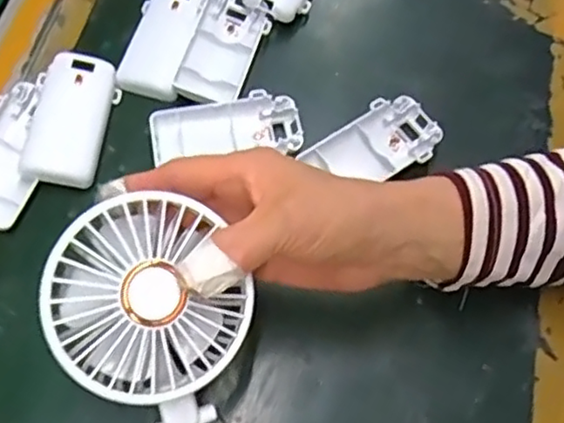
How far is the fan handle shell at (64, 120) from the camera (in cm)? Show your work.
Endpoints: (91, 56), (53, 184)
Physical span ≈ 8.4 cm
Span in the image = √((91 - 53)² + (184 - 56)²) = 134 px
Focal length ≈ 640 px
Distance from the camera = focal length · physical span / span in the image = 640 · 8.4 / 134 = 40.1 cm
